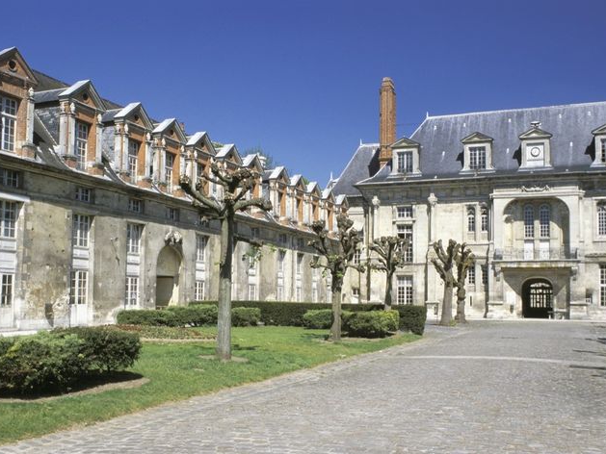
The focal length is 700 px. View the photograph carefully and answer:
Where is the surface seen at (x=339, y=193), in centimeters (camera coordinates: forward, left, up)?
(6218, -325, 296)

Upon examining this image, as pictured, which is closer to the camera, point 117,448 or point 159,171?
point 117,448

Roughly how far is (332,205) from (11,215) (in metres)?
34.4

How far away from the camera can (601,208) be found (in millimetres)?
51259

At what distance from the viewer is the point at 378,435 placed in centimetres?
868

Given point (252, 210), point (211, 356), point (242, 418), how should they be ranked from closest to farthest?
point (242, 418) < point (211, 356) < point (252, 210)

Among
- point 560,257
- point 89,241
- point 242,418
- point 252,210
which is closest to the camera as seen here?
point 242,418

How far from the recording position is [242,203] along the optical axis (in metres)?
17.1

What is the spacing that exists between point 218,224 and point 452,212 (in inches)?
875

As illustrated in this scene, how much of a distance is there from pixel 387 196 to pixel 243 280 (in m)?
18.9

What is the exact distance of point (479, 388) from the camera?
13223 mm

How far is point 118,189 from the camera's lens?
30.7 meters

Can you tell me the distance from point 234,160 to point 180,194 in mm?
6519

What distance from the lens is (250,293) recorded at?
43128 millimetres

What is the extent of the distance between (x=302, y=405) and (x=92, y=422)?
10.7 ft

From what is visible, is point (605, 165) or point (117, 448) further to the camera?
point (605, 165)

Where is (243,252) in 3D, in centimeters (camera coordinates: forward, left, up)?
(4243, 364, -155)

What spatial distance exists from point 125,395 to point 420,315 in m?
19.9

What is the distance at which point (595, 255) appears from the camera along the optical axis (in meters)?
50.6

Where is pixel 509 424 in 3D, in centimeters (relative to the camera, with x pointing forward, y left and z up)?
(959, -281, -270)

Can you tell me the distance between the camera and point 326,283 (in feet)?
178

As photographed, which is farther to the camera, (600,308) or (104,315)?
(600,308)

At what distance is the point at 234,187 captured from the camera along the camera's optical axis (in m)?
17.1
